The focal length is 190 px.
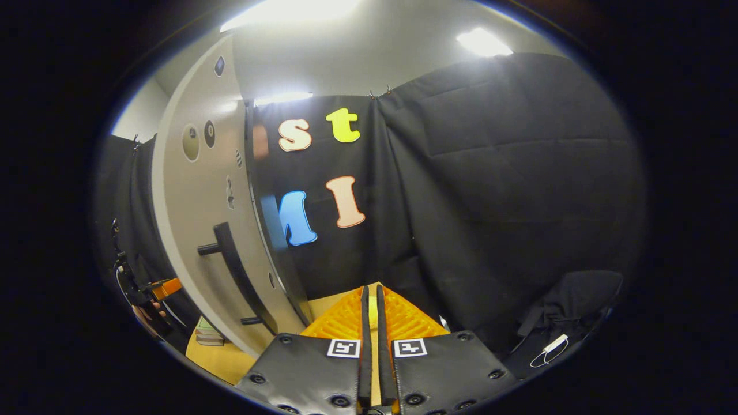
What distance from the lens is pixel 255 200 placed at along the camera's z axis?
0.522 feet

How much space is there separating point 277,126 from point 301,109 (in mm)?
84

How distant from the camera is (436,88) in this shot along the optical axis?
1.007 feet

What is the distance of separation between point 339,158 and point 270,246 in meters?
0.322

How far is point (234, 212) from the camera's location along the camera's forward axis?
0.377 ft

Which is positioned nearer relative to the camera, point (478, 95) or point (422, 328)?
point (422, 328)

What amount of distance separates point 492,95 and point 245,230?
433mm

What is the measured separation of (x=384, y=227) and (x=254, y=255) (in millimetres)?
354

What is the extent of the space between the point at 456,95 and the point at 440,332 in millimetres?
424

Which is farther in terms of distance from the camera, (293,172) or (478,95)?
(293,172)

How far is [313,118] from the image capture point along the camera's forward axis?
39.7 centimetres

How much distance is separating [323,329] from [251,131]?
0.210 meters

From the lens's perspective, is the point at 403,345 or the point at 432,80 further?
the point at 432,80

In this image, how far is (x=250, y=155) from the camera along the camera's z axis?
0.151 meters

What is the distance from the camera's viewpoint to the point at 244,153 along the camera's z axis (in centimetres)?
14.7

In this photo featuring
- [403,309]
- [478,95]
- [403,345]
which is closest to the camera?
[403,345]

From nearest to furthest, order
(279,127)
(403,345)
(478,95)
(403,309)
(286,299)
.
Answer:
(403,345)
(403,309)
(286,299)
(478,95)
(279,127)

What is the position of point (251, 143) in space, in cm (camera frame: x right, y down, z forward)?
(-12.3, -8.2, 15.1)

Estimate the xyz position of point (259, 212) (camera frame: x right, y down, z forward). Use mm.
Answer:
(-111, 0, 162)

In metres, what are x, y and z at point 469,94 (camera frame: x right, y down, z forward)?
(0.197, -0.264, 0.252)

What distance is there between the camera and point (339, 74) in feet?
2.672

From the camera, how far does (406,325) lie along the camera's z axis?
8.2cm

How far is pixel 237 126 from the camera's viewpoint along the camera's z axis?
0.127 meters
